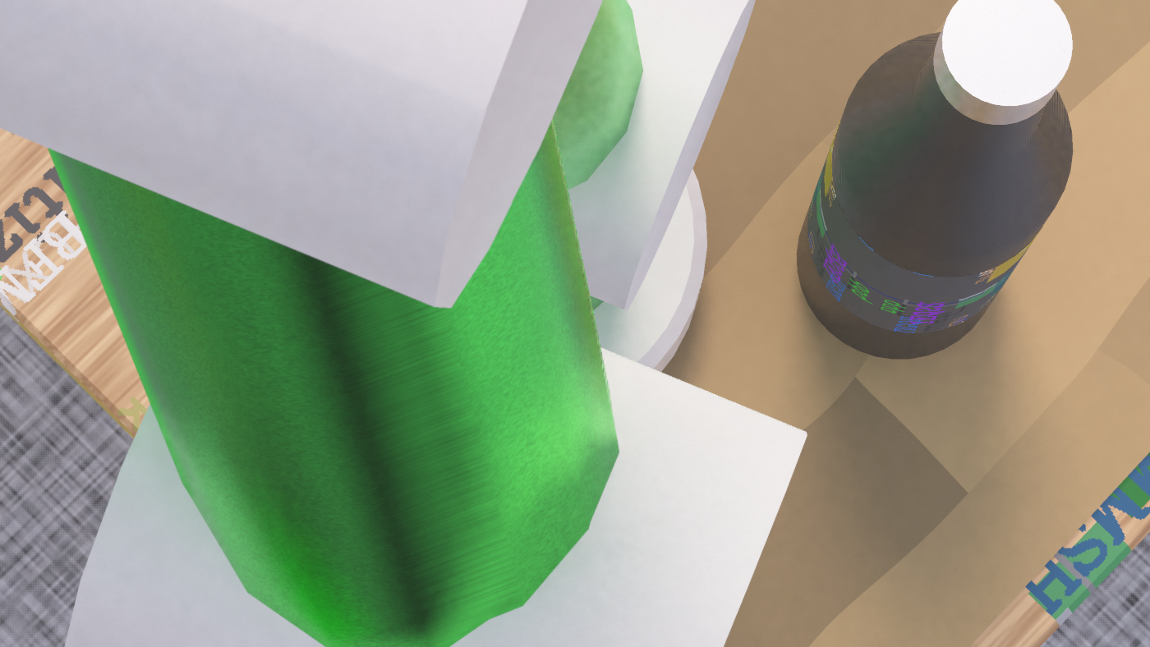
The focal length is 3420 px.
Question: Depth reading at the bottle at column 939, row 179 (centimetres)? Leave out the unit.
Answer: 84.2

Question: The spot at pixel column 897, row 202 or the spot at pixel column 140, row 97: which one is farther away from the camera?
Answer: spot at pixel column 897, row 202

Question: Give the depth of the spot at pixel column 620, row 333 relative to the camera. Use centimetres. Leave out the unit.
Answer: 97.0

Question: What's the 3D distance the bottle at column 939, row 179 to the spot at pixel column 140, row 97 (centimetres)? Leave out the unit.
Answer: 48.6

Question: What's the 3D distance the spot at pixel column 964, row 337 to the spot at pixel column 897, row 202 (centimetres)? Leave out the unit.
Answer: 15.6

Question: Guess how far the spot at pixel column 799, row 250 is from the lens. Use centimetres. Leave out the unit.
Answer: 100.0

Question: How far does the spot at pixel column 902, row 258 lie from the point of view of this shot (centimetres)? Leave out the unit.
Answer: 88.4

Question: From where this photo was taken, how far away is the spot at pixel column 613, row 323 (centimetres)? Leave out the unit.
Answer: 97.0

